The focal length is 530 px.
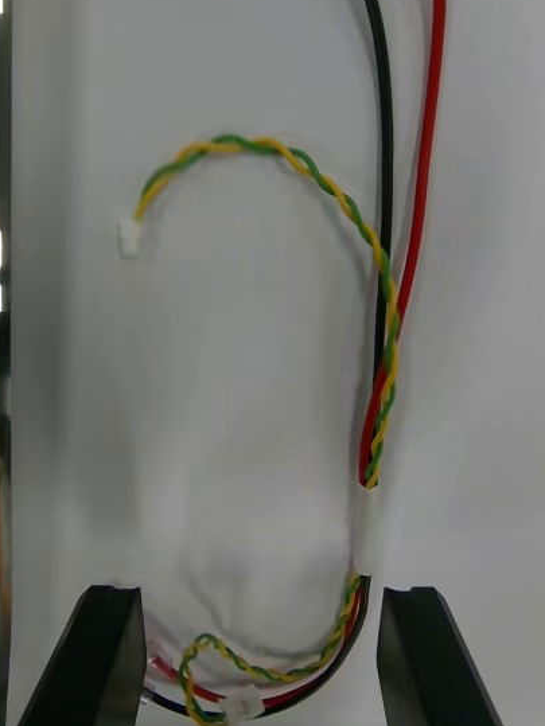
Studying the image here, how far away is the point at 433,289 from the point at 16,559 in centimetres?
10.6

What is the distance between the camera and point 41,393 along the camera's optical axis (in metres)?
0.103

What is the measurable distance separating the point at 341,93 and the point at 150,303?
4.9 cm

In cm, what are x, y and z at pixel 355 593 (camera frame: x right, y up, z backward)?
(2.0, -5.5, -12.9)

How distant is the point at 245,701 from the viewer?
140 millimetres

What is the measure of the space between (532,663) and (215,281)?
5.20 inches

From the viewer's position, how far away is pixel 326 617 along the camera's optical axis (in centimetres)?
13.1

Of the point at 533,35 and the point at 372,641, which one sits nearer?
the point at 533,35

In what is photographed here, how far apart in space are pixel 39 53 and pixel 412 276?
2.88 inches

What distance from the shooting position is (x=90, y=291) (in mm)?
96

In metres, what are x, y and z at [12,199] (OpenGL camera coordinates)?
(-0.044, 0.028, -0.088)

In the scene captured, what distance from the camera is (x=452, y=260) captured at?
0.324 feet

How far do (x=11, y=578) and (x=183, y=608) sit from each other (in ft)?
0.130

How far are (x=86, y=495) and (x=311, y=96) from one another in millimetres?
90

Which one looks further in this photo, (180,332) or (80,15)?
(180,332)

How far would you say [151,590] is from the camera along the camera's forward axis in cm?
12.4

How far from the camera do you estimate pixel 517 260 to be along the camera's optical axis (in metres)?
0.100

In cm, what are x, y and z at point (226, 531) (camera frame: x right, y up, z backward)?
(-1.0, -3.7, -11.9)

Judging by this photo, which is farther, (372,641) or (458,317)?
(372,641)

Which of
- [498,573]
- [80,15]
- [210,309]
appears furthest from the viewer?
[498,573]

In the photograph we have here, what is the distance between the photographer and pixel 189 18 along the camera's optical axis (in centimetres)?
8.0

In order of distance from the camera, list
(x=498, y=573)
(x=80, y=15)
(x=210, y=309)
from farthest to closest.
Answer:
1. (x=498, y=573)
2. (x=210, y=309)
3. (x=80, y=15)

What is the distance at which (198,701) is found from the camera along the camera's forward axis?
0.139 meters
